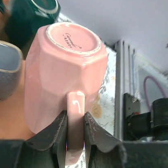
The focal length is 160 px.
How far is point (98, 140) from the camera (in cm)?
8.0
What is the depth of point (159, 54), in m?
0.616
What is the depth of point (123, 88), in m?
0.490
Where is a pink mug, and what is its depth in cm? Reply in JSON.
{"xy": [64, 64], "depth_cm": 11.3}
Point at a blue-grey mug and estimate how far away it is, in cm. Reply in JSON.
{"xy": [3, 68], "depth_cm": 18.6}
